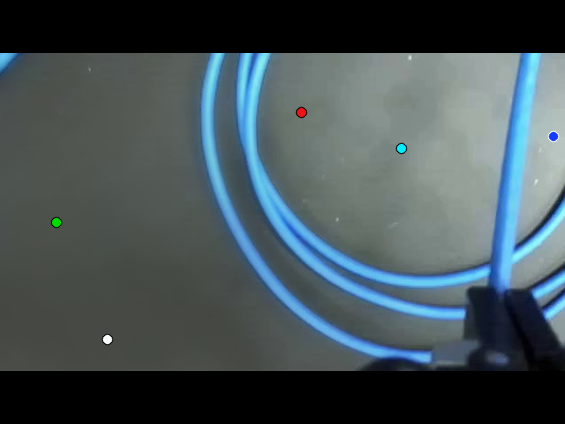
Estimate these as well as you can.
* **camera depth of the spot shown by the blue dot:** 31.6cm
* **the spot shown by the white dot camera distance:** 34.7cm
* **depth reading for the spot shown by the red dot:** 33.1cm
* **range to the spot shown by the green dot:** 34.6cm
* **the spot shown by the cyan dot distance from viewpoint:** 32.6cm
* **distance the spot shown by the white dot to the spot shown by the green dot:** 6.4cm
